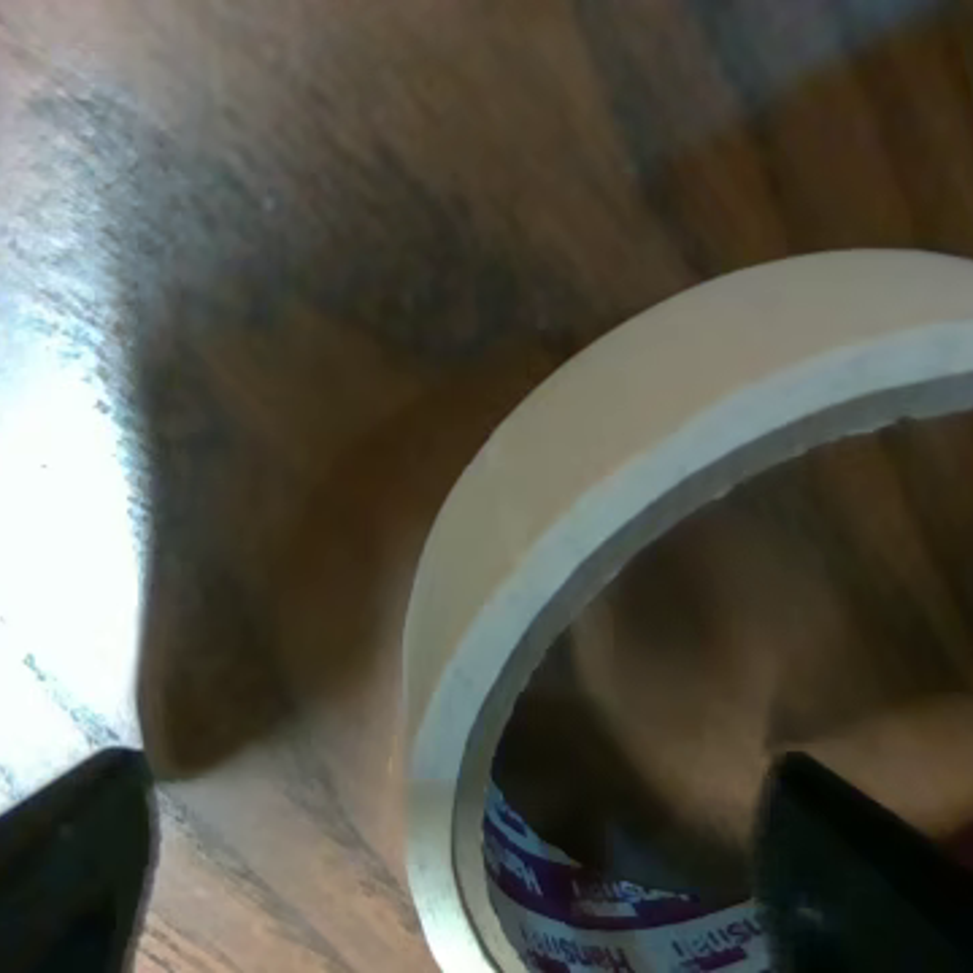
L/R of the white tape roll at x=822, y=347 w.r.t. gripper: right
